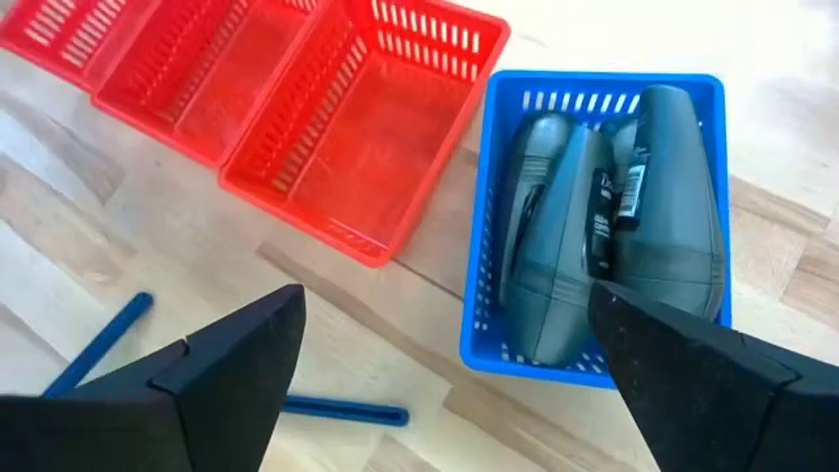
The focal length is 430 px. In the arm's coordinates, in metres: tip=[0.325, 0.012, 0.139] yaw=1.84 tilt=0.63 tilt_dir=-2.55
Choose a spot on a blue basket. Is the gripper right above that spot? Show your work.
Blue basket: pixel (597, 230)
Spot straight below the gripper: (489, 324)
Offset right in the picture ≈ 0.051 m
Offset up in the picture ≈ 0.040 m
Picture right, in the arm's axes = (cos(yaw), sin(yaw)) = (cos(1.84), sin(1.84)) = (-0.266, 0.964)
Picture up, in the arm's axes = (-sin(yaw), cos(yaw)) = (-0.964, -0.266)
Move = offset right · picture right + offset up · picture up = 0.051 · (-0.266, 0.964) + 0.040 · (-0.964, -0.266) = (-0.052, 0.039) m
Target = tip + move = (0.325, 0.012) + (-0.052, 0.039) = (0.273, 0.051) m
Distance to move = √((-0.052)² + 0.039²) = 0.065 m
Lined up (within 0.02 m)? 0.065 ≥ 0.02, so no
